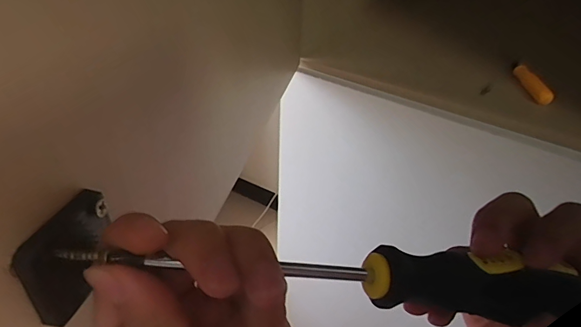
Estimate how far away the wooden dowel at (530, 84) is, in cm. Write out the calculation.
Opposite edges: (515, 66), (550, 103)
Physical span ≈ 5.7 cm
Span in the image = sqrt((550 - 515)^2 + (103 - 66)^2) = 51 px
Focal length ≈ 390 px
Distance from the camera = focal length * physical span / span in the image = 390 * 5.7 / 51 = 43.6 cm
